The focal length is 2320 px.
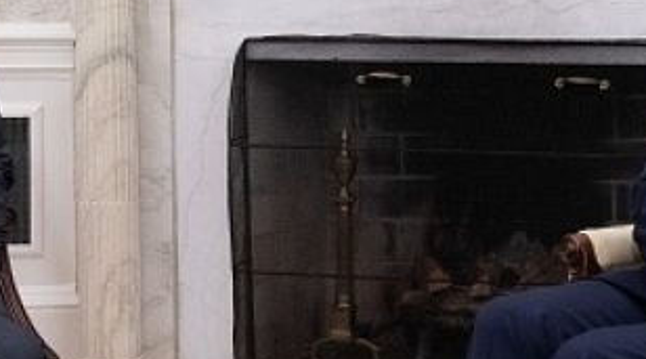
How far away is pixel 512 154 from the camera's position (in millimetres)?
5380

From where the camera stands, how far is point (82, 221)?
5.62 metres

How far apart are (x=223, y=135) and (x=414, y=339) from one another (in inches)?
26.7

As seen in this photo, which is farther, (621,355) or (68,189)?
(68,189)

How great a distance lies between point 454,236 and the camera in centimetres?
559

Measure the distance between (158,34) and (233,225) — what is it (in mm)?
515

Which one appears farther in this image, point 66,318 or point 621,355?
point 66,318

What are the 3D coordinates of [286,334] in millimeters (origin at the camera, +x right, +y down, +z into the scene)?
(-90, 379, 5684)

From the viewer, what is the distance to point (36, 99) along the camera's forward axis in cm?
570

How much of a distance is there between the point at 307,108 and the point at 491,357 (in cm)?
239

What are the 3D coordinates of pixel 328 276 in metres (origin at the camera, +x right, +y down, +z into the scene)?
(0.01, 0.23, 5.52)

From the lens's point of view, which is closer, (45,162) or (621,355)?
(621,355)

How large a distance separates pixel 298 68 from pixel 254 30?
0.14 meters

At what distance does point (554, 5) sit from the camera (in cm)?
547

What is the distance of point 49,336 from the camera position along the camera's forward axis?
5.76 m

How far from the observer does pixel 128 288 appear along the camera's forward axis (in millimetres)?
5630

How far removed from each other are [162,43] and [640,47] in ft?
3.84

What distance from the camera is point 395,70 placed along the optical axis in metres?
5.46

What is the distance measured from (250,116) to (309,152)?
0.55ft

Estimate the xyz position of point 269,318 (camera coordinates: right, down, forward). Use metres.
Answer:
(-0.13, 0.34, 5.66)

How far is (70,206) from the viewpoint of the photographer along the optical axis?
5.72 m
